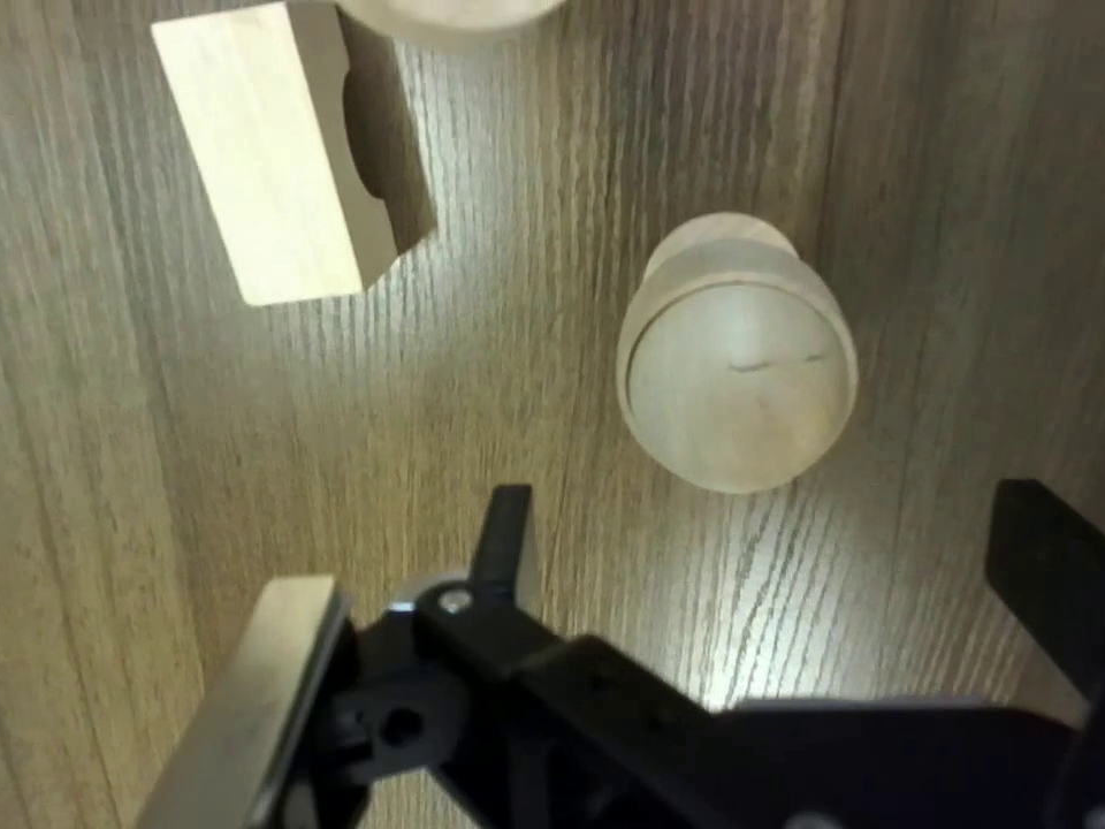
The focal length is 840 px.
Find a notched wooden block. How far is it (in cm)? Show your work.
Location: (256, 61)
Edges: (201, 171), (347, 135)
Size in the image = sqrt((347 - 201)**2 + (171 - 135)**2) = 150 px
True size ~ 3.2 cm
Depth = focal length * true size / size in the image = 840 * 3.2 / 150 = 17.9 cm
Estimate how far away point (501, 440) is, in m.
0.24
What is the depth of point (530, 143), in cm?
20.2
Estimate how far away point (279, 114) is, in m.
0.17
